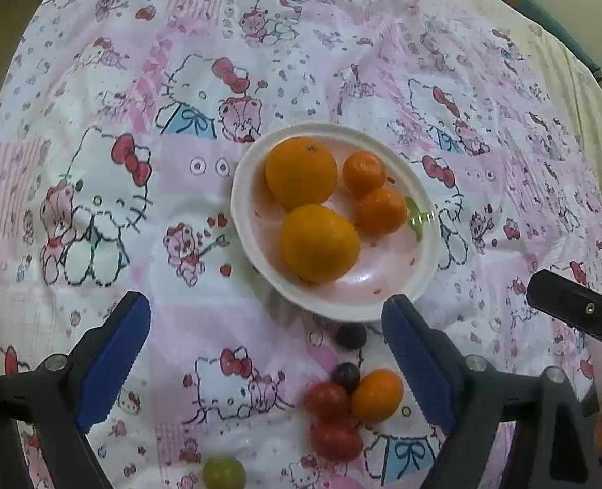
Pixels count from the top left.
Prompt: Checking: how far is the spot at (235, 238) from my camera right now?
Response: 24.8 centimetres.

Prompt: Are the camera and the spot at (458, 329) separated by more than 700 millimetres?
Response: Nope.

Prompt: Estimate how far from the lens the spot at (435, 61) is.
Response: 43.4 centimetres.

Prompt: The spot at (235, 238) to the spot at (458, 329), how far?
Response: 22.6 centimetres.

